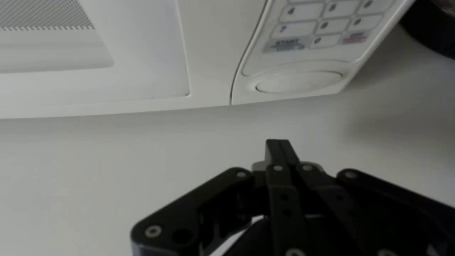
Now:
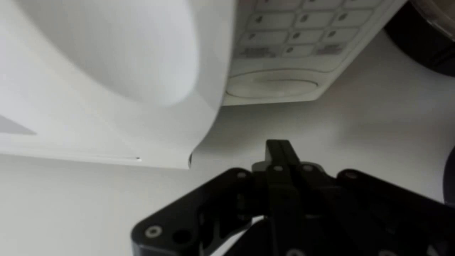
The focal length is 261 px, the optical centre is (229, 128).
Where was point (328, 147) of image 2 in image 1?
[355, 138]
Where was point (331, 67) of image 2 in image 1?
[355, 56]
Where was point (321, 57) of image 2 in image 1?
[347, 46]
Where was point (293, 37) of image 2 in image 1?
[321, 27]
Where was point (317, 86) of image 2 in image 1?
[342, 77]
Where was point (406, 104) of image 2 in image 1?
[428, 93]
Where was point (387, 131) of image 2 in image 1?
[412, 119]
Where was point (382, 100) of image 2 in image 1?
[404, 90]
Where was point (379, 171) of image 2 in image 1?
[407, 159]
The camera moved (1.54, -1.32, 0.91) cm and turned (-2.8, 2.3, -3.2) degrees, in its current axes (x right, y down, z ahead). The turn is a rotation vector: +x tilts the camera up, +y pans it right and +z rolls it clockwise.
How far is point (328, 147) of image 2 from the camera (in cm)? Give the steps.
In image 1: (355, 138)
Lens distortion: small
With the camera's turn undone = (355, 138) rotated by (2.8, -2.3, 3.2) degrees = (342, 132)
Disparity in y = 132 - 147 = -15 px
Pixels from centre = 132 - 128 = 4 px
Depth = (focal length * move down - pixels from centre * move ahead) / disparity = (261 * (-1.32) - 4 * 0.91) / (-15) = (-344.52 - 3.64) / (-15) = -348.16 / (-15) = 23.2 cm
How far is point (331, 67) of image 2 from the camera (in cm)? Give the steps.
In image 1: (355, 56)
Lens distortion: small
With the camera's turn undone = (355, 56) rotated by (2.8, -2.3, 3.2) degrees = (348, 50)
Disparity in x = 348 - 331 = 17 px
Pixels from centre = 348 - 229 = 119 px
Depth = (focal length * move right - pixels from centre * move ahead) / disparity = (261 * 1.54 - 119 * 0.91) / 17 = (401.94 - 108.29) / 17 = 293.65 / 17 = 17.3 cm
